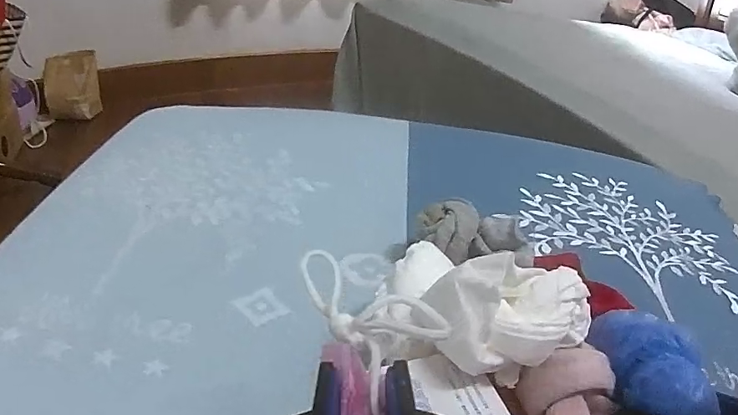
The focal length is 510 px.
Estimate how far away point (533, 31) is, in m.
1.339
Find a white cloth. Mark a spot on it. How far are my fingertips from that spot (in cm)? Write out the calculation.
Where the fingertips would meet: at (359, 377), depth ≈ 13.1 cm
White cloth: at (507, 315), depth ≈ 18.4 cm
Forward = object depth − fingertip depth = 18.4 − 13.1 = 5.3 cm
Right of the fingertips ≈ 5.5 cm
Down from the fingertips ≈ -0.8 cm
Distance = √(forward² + right² + down²) = √(5.3² + 5.5² + (-0.8)²) = 7.7 cm
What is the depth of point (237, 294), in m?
0.272
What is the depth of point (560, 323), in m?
0.184
